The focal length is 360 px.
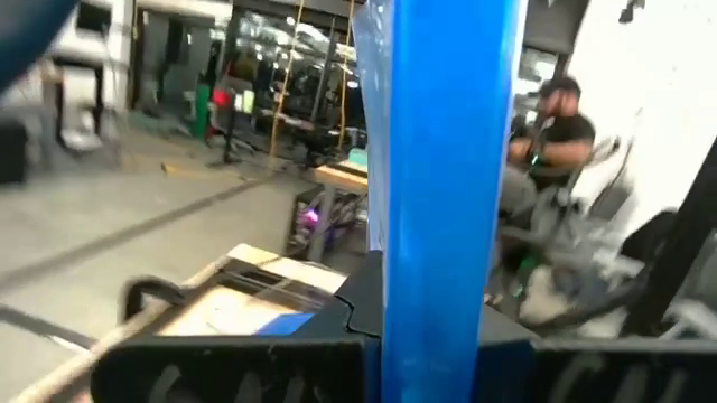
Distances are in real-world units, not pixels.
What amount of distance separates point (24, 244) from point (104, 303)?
85.0 cm

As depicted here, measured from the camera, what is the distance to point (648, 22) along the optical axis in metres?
3.269

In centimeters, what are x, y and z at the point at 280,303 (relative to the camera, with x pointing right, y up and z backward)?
(-15.7, -19.3, -70.8)

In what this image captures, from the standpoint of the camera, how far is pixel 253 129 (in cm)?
494.4

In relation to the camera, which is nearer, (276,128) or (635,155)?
(635,155)

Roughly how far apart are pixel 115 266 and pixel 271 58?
3.343 meters

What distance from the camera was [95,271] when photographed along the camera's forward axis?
216.1cm

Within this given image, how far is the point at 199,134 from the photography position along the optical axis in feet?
16.798

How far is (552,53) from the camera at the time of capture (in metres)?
3.894

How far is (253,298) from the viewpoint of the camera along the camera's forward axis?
0.704 meters

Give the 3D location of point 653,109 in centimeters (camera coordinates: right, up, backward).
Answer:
(263.1, 86.5, -322.7)

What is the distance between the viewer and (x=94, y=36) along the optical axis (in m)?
4.056

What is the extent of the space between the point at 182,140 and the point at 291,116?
6.100 ft

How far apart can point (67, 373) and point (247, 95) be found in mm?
4845

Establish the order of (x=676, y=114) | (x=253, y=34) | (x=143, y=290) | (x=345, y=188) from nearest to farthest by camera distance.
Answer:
(x=143, y=290) → (x=345, y=188) → (x=676, y=114) → (x=253, y=34)

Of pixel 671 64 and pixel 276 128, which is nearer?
pixel 671 64

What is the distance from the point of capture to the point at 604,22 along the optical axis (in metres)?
3.542

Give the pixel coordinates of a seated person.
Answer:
(550, 141)
